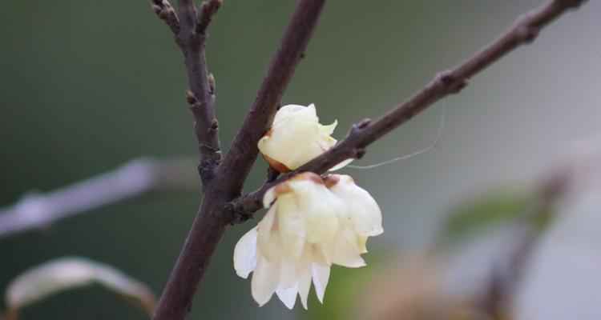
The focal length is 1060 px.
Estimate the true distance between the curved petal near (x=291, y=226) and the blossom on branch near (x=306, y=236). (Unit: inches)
0.1 inches
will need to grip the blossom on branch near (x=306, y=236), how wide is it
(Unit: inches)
0.8 inches
